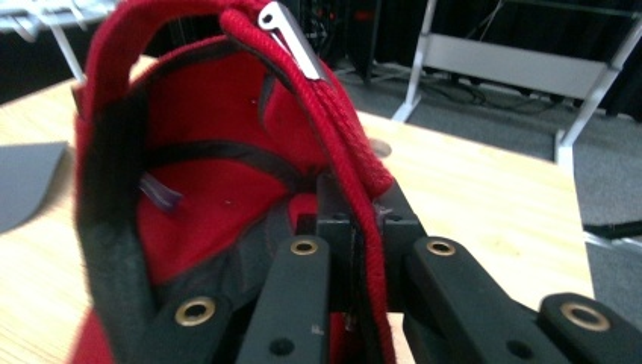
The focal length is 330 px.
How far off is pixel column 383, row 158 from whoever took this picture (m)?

Somewhere near 0.438 m.

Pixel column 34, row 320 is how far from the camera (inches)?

Estimated at 10.3 in.

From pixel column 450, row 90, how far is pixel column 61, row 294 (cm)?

~207.2 cm

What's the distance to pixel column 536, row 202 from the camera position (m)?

0.384 m from the camera.

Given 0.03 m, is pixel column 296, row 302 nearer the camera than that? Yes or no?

No.

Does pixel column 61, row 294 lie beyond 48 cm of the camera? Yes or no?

No.

